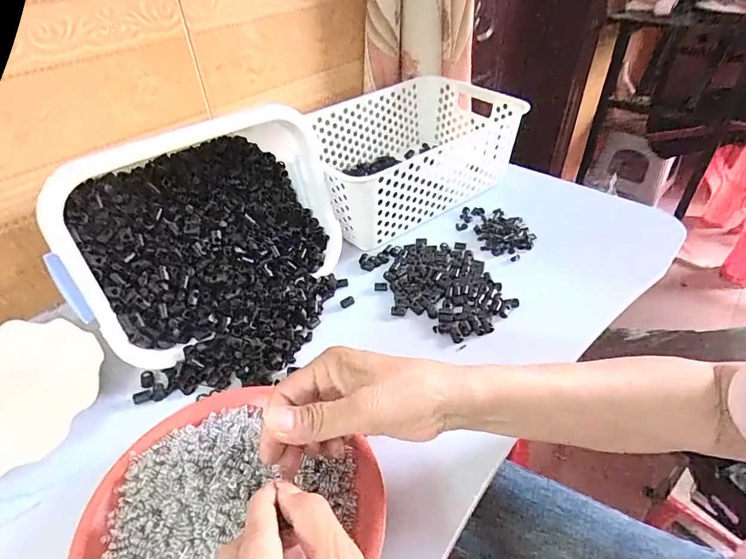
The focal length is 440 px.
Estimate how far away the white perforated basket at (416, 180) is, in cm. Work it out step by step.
Edges: (325, 177), (529, 109)
Actual size ≈ 31.2 cm
Size in the image = √((529 - 325)² + (177 - 109)²) = 215 px
Distance = focal length × actual size / size in the image = 440 × 31.2 / 215 = 63.9 cm
